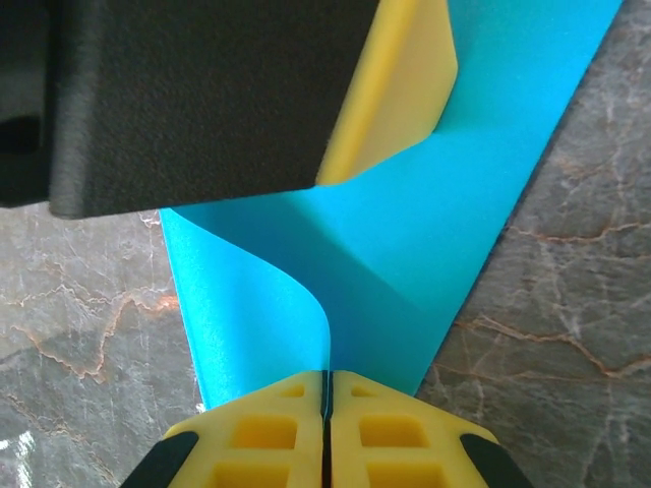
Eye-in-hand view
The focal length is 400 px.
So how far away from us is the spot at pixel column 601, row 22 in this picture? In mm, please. 68mm
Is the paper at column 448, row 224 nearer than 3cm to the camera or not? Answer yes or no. No
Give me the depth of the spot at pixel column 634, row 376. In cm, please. 6.8cm
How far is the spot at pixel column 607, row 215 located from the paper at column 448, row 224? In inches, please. 1.1in
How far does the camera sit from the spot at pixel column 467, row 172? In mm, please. 80mm
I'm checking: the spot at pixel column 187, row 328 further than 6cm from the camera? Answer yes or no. Yes
